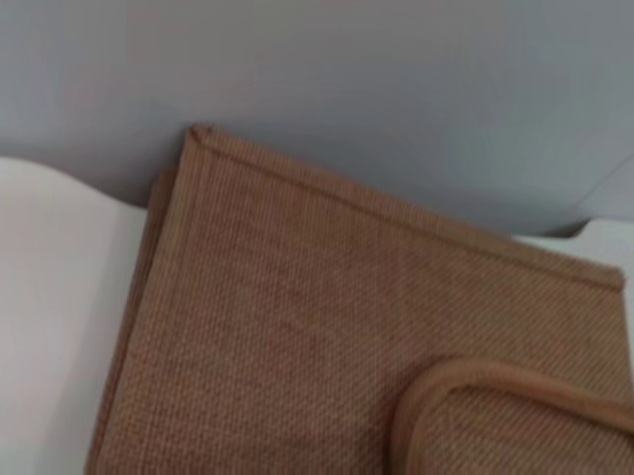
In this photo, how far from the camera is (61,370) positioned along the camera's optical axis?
232mm

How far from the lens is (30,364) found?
0.229 m

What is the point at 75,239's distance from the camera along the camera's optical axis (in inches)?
10.16

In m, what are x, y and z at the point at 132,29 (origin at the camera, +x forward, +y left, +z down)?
(0.229, 0.067, -0.080)

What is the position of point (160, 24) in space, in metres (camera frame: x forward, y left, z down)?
(0.228, 0.056, -0.081)

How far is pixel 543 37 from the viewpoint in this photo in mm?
247

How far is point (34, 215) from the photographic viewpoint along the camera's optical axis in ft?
0.845

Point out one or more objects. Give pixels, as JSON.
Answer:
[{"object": "handle", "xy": [475, 380]}]

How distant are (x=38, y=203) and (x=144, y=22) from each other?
0.301 ft

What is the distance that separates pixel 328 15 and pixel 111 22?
8.1cm

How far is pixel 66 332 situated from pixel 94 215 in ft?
0.179

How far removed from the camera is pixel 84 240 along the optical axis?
259mm

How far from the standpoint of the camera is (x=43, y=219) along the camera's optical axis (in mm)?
258

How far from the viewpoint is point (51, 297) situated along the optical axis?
243 millimetres
